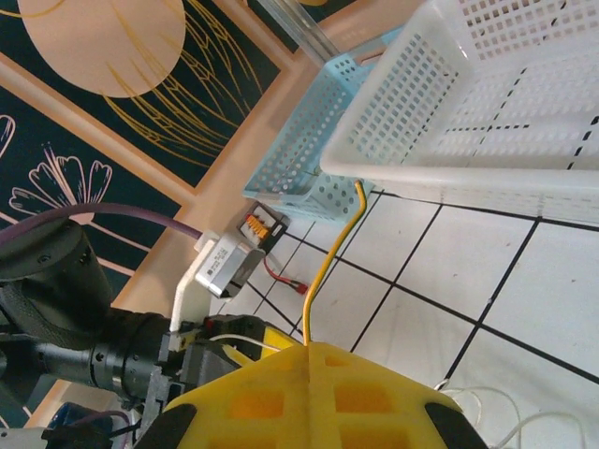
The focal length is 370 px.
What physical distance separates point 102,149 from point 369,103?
0.49m

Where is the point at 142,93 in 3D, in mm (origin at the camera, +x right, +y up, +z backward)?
(-286, 247, -670)

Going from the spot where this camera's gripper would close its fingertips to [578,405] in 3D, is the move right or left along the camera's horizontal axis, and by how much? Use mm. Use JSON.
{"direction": "right", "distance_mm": 165}

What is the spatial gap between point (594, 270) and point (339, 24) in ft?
2.10

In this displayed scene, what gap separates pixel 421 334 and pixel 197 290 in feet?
0.64

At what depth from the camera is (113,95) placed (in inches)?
25.59

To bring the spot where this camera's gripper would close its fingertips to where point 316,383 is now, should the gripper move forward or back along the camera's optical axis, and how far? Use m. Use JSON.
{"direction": "back", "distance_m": 0.023}

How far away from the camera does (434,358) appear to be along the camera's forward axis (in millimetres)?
300

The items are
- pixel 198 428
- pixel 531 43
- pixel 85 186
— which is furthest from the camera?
pixel 85 186

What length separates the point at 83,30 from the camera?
0.61 metres

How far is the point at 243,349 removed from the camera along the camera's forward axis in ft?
1.00

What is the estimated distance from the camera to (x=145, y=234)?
0.72 metres

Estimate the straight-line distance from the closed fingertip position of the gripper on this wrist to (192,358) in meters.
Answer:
0.12

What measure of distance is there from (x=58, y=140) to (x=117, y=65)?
0.17 m

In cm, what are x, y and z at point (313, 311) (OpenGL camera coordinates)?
(1.7, -9.9, -44.5)

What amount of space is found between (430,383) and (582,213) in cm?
16.5

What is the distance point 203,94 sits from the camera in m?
0.72

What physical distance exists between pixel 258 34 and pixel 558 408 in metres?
0.76

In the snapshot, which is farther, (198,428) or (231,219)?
(231,219)

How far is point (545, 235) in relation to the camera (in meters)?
0.29

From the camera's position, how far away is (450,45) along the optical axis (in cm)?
44.4

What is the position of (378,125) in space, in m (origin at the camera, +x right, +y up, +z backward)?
(0.091, 0.118, -0.425)

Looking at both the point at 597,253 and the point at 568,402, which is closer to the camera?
the point at 568,402

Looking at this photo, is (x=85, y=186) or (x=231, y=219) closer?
(x=85, y=186)

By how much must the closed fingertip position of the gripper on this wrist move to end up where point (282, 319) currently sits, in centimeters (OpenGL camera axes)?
(-2.4, -8.3, -38.6)

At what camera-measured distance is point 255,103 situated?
2.516 feet

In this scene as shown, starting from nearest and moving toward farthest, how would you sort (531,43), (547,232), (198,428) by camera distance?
1. (198,428)
2. (547,232)
3. (531,43)
